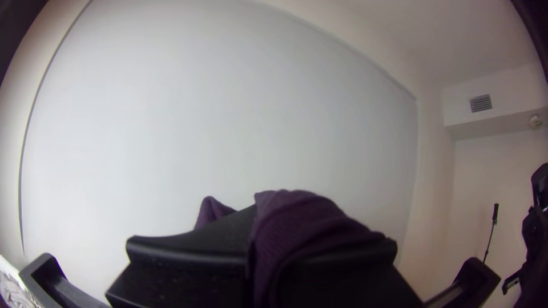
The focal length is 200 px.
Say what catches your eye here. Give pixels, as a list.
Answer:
- t-shirt (309, 229)

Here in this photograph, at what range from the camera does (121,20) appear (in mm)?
489

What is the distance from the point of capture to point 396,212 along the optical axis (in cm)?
80.9

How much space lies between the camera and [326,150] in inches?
27.12

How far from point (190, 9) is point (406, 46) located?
1.304 m

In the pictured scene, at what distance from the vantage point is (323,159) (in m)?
0.680

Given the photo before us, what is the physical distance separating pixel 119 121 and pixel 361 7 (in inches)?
49.26

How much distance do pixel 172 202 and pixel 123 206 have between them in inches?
6.29

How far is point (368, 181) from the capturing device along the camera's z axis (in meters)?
0.750

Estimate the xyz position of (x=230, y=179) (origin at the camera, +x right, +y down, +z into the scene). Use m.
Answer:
(-0.086, 0.064, 0.572)

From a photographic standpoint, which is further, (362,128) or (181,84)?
(362,128)

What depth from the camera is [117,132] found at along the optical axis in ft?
1.571

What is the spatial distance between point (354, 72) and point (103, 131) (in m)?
1.042

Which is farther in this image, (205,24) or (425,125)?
(425,125)

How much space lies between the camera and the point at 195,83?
0.567 m

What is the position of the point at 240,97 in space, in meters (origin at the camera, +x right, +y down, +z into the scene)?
(-0.063, -0.193, 0.608)

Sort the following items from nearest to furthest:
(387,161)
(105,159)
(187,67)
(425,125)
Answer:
(105,159)
(187,67)
(387,161)
(425,125)

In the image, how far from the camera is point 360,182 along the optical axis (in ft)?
2.404
